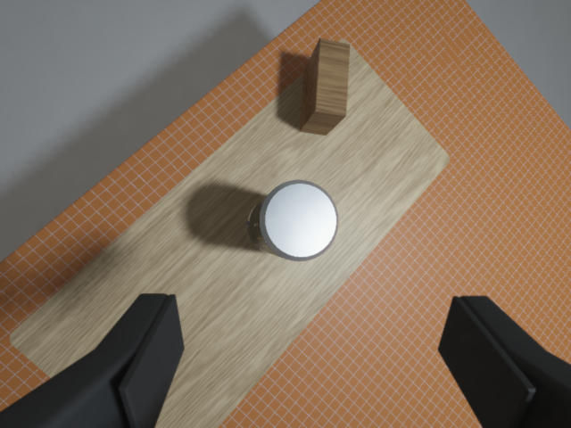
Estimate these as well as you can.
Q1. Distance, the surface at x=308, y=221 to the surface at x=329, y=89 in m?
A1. approximately 0.159 m

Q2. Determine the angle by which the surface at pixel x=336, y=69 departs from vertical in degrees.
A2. approximately 90°

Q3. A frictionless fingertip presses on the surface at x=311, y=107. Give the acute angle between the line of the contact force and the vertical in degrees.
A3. approximately 89°

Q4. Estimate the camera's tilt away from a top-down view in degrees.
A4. approximately 13°

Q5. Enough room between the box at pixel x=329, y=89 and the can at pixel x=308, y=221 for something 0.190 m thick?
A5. no

